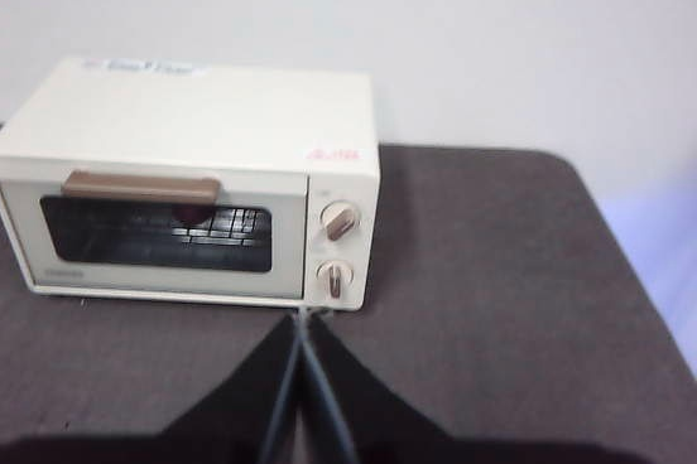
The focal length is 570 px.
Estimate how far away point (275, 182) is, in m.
0.512
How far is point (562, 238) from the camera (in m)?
0.763
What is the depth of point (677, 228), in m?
1.013
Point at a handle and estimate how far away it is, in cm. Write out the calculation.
Location: (83, 184)
Edge pixels: (63, 183), (217, 192)
Apparent span = √((217 − 63)² + (192 − 183)²) = 154 px
Actual span ≈ 13.3 cm
Distance = focal length × actual span ÷ apparent span = 570 × 13.3 ÷ 154 = 49.2 cm
